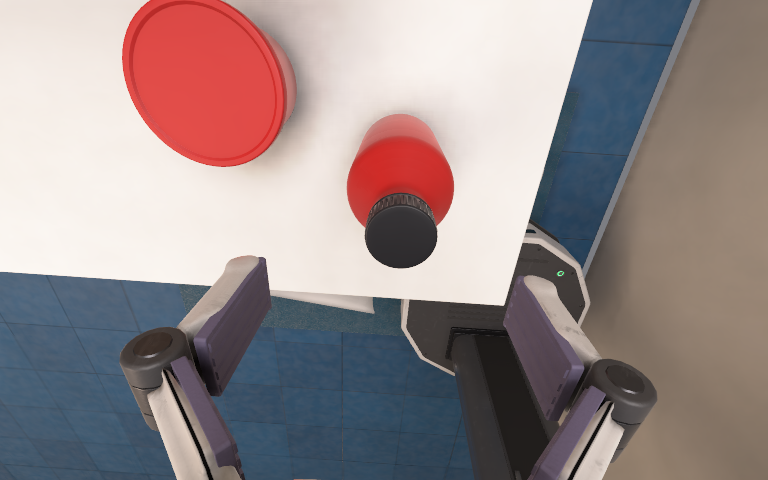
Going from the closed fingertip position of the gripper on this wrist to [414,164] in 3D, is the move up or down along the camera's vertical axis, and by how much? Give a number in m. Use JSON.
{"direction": "up", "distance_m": 0.067}

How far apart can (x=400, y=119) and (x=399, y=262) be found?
0.15 meters

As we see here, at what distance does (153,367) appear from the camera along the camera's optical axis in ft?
0.27

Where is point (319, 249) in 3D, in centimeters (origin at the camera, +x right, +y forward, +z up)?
(-7.5, 38.7, -1.1)

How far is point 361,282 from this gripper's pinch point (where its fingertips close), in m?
0.28

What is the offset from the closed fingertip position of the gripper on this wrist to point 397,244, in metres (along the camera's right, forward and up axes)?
(0.005, 0.040, 0.018)

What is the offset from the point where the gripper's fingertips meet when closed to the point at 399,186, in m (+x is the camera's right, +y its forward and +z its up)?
(0.007, 0.061, 0.052)

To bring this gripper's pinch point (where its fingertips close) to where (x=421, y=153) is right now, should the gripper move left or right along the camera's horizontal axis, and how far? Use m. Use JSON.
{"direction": "right", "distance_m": 0.022}

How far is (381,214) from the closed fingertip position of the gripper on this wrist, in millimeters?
46

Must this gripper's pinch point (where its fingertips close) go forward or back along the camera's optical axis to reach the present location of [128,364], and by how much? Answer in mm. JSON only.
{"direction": "back", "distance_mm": 54}

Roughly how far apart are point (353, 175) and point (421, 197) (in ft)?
0.17

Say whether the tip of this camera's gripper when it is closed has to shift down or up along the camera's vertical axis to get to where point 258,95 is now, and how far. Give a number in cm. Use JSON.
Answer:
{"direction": "up", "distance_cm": 12.5}

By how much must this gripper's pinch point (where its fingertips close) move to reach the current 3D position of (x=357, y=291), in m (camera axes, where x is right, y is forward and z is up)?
(-0.035, 0.279, -0.044)

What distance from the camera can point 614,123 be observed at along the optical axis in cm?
100.3

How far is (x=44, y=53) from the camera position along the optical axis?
30.0cm

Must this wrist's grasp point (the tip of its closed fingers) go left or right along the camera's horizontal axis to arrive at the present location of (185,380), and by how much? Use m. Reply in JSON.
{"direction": "left", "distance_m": 0.049}

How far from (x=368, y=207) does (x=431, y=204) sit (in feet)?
0.13

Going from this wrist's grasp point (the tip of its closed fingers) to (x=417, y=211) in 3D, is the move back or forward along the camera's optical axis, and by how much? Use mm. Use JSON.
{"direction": "forward", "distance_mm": 30}

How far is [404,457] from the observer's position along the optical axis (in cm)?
186.9

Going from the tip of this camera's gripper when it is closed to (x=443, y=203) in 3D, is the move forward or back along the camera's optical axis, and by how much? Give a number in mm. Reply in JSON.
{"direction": "forward", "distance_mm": 86}
